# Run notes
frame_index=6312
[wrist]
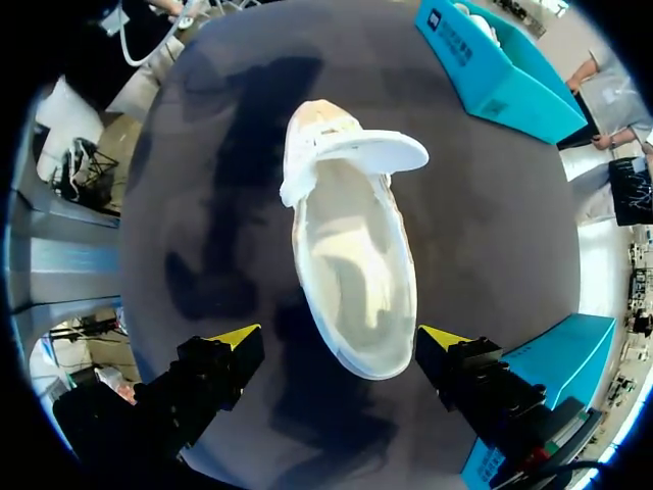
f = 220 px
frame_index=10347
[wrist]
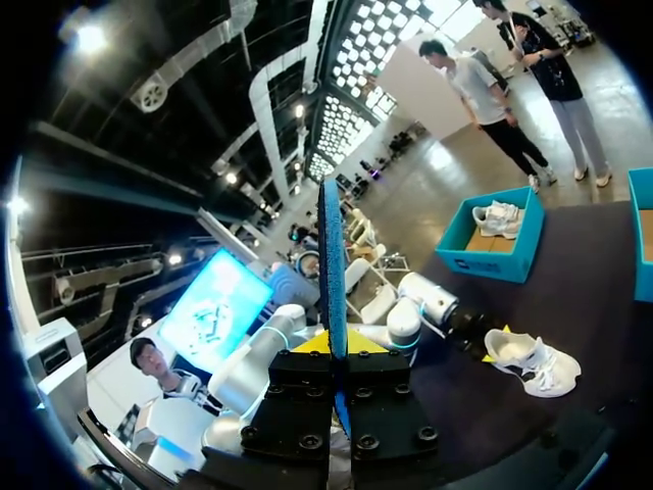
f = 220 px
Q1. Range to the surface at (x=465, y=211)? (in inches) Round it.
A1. Close to 33 inches.

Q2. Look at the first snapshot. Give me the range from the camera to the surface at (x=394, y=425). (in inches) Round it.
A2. 9 inches from the camera.

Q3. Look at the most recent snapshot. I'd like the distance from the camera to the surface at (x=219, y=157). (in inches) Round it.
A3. That's 198 inches.

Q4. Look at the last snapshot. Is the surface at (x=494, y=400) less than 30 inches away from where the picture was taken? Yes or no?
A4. yes

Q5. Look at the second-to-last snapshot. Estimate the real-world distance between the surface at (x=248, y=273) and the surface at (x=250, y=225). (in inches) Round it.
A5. Best guess: 2 inches.

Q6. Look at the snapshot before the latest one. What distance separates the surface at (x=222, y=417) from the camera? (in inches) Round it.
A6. The depth is 9 inches.

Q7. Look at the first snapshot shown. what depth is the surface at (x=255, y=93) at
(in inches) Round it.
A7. 10 inches or so.

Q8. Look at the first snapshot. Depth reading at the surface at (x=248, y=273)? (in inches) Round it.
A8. 9 inches.

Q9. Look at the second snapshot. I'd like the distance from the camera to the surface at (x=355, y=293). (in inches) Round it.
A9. 139 inches.

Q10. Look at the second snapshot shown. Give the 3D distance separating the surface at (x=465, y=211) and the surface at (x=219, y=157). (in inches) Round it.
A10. Estimated: 249 inches.

